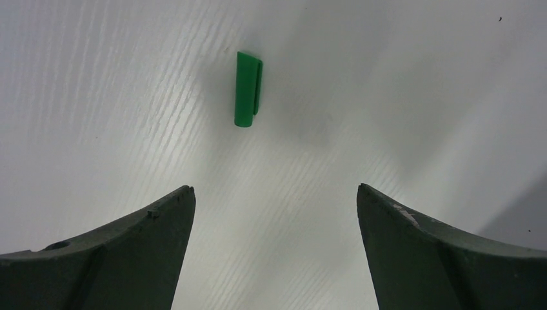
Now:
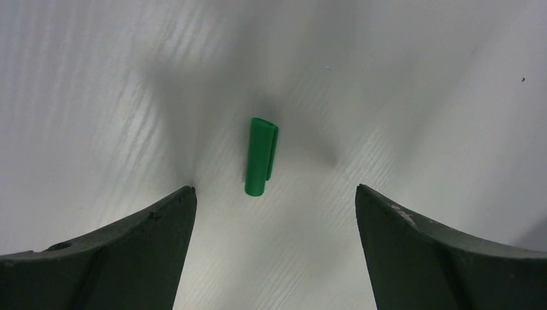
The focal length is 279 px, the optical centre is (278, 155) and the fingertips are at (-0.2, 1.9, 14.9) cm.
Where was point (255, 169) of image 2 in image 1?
[241, 100]
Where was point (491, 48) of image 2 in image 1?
out of view
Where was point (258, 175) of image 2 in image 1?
[245, 106]
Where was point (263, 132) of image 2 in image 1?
[248, 62]
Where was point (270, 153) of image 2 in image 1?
[255, 86]
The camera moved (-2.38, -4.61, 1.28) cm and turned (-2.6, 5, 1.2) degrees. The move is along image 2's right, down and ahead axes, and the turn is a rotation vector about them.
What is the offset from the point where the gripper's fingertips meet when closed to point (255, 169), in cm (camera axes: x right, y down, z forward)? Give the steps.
Same point in image 1: (241, 100)
Lens distortion: small
Without the rotation = (241, 100) rotated by (2.6, -5, -1.2) degrees = (214, 87)
Shift in y = 87 - 169 = -82 px
Pixels from centre = 87 - 155 = -68 px
Depth = (focal length * move down - pixels from centre * move ahead) / shift = (279 * (-4.61) - (-68) * 1.28) / (-82) = (-1286.19 - (-87.04)) / (-82) = -1199.15 / (-82) = 14.6 cm
Right of the camera = (x - centre x) * depth / focal length = (255 - 278) * 14.6 / 279 = -1.2 cm
Down from the camera = (y - centre y) * depth / focal length = (169 - 155) * 14.6 / 279 = 0.7 cm
From the fingertips = (right, down, depth) - fingertips = (-1.2, 0.7, 14.6) - (-0.2, 1.9, 14.9) = (-1.0, -1.2, -0.3) cm
Between the fingers? maybe
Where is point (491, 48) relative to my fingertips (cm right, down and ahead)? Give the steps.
Same point in image 1: out of view, so can't triangulate
Depth by eye ~ 14.4 cm
Right of the camera ~ 11.2 cm
Down from the camera ~ -5.6 cm
From the fingertips = (right, down, depth) - fingertips = (11.2, -5.6, 14.4) - (-0.2, 1.9, 14.9) = (11.4, -7.5, -0.5) cm
Between the fingers? no
